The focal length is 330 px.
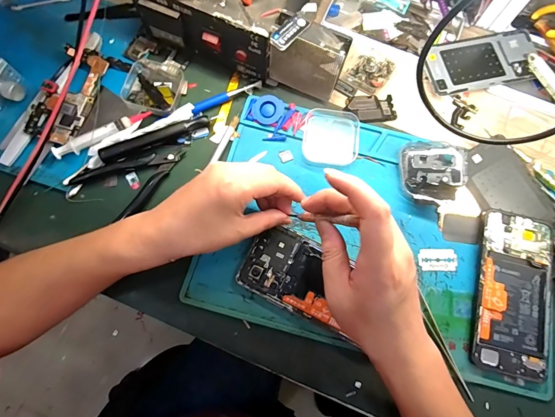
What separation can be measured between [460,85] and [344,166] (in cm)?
18.6

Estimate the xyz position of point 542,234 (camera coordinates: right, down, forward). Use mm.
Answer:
(290, 28, 351)

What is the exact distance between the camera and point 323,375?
332 millimetres

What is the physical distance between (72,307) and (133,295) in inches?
2.03

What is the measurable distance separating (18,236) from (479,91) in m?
0.565

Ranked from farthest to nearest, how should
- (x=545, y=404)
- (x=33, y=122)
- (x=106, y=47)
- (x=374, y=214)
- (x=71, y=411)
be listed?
(x=71, y=411) > (x=106, y=47) > (x=33, y=122) > (x=545, y=404) > (x=374, y=214)

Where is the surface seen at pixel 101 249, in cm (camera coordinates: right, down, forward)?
(-14.9, 3.4, 28.7)

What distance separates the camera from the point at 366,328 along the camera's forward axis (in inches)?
9.29

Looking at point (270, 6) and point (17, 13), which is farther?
point (17, 13)

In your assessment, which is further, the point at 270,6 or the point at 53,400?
the point at 53,400

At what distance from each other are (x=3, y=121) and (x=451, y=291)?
0.541 meters

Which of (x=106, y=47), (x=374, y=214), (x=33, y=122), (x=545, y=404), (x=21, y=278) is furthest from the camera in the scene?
(x=106, y=47)

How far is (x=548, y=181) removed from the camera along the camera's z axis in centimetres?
36.9

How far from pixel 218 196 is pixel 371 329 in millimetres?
154

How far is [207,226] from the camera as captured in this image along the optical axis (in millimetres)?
284

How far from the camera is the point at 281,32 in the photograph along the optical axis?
0.318 m

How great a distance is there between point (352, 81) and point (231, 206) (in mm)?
253

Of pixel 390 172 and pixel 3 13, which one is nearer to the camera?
pixel 390 172

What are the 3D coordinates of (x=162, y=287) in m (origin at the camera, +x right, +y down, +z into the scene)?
(-0.117, 0.079, 0.342)

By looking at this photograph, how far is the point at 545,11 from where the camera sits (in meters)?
0.401

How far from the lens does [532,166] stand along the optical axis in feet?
1.213

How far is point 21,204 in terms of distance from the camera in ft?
1.204

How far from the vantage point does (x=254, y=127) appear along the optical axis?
0.391 meters
